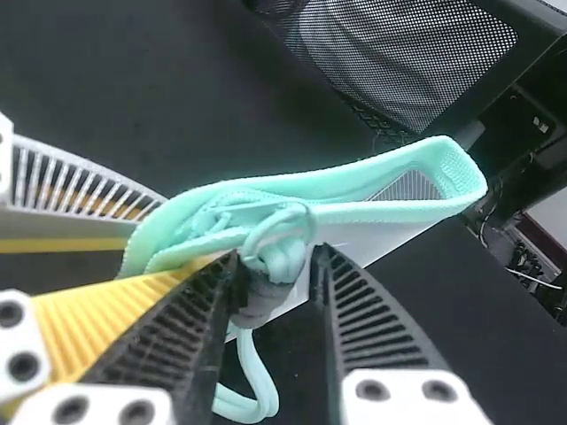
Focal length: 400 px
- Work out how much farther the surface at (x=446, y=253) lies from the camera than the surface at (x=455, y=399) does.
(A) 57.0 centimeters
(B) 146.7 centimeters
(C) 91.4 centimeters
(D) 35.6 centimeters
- D
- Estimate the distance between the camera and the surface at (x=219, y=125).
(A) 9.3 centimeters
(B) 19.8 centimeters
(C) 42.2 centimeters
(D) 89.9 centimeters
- C
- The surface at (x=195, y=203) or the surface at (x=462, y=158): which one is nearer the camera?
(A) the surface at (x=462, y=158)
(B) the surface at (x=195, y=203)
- B
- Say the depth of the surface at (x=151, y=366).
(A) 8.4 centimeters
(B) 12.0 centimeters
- A
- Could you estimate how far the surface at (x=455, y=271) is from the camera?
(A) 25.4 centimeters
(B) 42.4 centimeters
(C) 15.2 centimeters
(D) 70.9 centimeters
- B
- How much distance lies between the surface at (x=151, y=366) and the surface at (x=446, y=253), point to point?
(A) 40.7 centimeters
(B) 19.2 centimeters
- A
